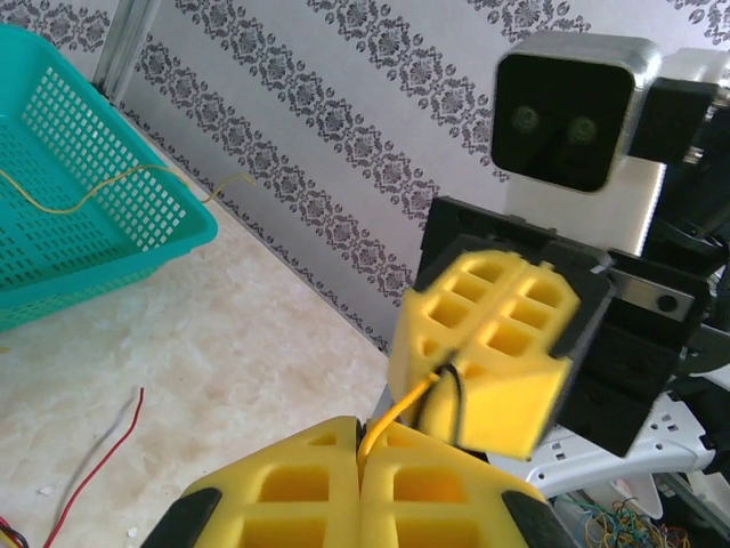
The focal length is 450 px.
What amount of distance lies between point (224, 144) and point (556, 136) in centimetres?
70.3

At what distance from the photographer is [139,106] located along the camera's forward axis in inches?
30.88

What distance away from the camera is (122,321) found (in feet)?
1.56

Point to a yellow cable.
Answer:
[399,409]

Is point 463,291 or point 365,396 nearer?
point 463,291

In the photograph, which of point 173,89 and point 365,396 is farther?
point 173,89

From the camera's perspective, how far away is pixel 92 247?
508mm

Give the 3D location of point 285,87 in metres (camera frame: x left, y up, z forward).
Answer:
(0.110, 0.293, 0.688)

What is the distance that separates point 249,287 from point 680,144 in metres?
0.56

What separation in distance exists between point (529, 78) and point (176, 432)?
428 millimetres

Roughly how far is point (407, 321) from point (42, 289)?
0.32 m

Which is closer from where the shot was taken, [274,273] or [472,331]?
[472,331]

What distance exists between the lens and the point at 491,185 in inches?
25.43

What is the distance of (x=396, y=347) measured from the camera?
136 millimetres

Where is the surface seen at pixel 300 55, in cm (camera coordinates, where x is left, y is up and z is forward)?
(8.4, 32.9, 66.1)

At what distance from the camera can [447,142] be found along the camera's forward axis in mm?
642

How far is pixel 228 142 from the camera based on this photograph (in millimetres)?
756

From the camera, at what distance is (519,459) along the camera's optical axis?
0.409 feet
